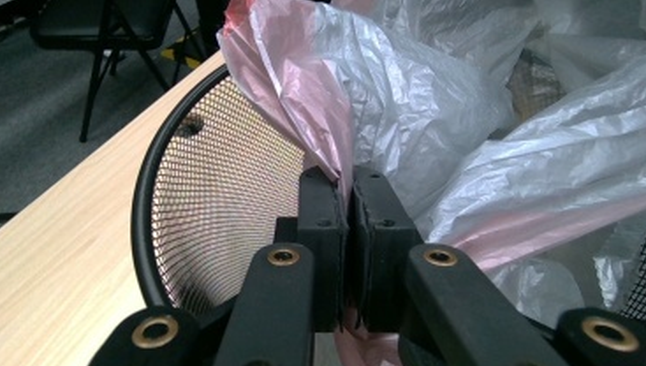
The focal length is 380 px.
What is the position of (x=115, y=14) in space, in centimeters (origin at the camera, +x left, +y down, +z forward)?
(60.3, -48.8, 107.3)

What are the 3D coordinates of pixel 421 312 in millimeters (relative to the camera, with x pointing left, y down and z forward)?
(-17, 22, 67)

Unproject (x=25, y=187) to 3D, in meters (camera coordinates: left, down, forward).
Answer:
(1.040, 0.015, 1.284)

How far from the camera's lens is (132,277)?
41.8 cm

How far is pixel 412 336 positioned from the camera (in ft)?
0.244

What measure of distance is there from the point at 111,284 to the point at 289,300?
0.430 meters

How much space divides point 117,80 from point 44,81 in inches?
12.99

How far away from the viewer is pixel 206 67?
0.662 metres

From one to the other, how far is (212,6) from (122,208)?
4.769 feet

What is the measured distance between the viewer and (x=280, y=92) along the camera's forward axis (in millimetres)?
106

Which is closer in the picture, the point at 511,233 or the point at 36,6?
the point at 511,233

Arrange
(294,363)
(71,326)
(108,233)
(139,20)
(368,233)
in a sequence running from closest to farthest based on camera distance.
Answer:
(294,363)
(368,233)
(71,326)
(108,233)
(139,20)

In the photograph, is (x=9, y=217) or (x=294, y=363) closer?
(x=294, y=363)

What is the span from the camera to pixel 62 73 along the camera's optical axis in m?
1.682

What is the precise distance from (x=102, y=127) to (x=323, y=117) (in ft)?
5.335

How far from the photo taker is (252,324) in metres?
0.055

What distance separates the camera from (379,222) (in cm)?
8.1

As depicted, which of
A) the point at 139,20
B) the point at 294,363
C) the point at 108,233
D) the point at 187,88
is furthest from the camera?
the point at 139,20

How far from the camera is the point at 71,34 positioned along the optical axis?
3.645 feet

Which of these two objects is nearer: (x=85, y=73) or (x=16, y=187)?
(x=16, y=187)

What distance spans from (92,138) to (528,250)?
163.6 centimetres

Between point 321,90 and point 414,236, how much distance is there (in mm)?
53

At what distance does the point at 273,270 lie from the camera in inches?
2.64
